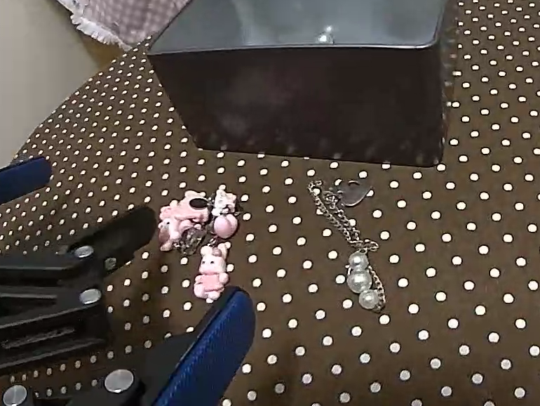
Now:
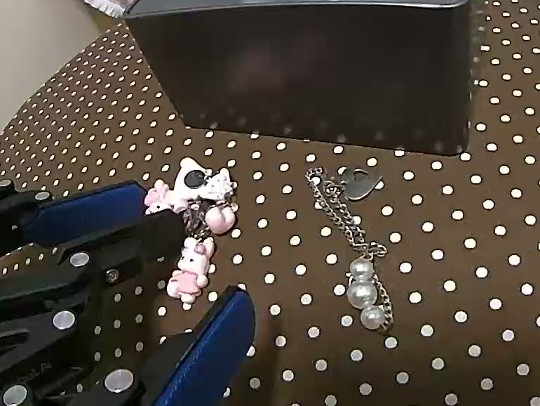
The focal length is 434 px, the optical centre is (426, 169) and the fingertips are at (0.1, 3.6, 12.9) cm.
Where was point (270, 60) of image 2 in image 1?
[272, 92]
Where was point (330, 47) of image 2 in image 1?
[323, 81]
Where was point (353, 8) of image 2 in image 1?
[340, 50]
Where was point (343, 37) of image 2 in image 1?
[334, 73]
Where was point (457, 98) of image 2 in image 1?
[433, 120]
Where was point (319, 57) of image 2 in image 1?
[315, 89]
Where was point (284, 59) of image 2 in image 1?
[284, 91]
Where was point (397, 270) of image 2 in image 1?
[387, 262]
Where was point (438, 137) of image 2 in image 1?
[419, 152]
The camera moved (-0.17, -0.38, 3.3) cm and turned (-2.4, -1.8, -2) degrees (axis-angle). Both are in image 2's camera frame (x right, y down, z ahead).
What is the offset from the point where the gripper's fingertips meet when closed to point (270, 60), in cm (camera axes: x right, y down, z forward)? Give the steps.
In image 1: (272, 92)
Lens distortion: too large to triangulate
Estimated depth ~ 14.7 cm
Right of the camera ~ -5.7 cm
Down from the camera ~ -3.9 cm
From the fingertips = (right, down, depth) - fingertips = (-5.7, -3.9, 14.7) - (0.1, 3.6, 12.9) = (-5.8, -7.5, 1.8) cm
Would the fingertips close on that exact spot? no
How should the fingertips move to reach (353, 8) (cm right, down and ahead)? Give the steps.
In image 1: (340, 50)
Lens distortion: too large to triangulate
Estimated depth ~ 12.3 cm
Right of the camera ~ -2.2 cm
Down from the camera ~ -4.8 cm
From the fingertips = (right, down, depth) - fingertips = (-2.2, -4.8, 12.3) - (0.1, 3.6, 12.9) = (-2.3, -8.4, -0.6) cm
Would the fingertips close on that exact spot? no
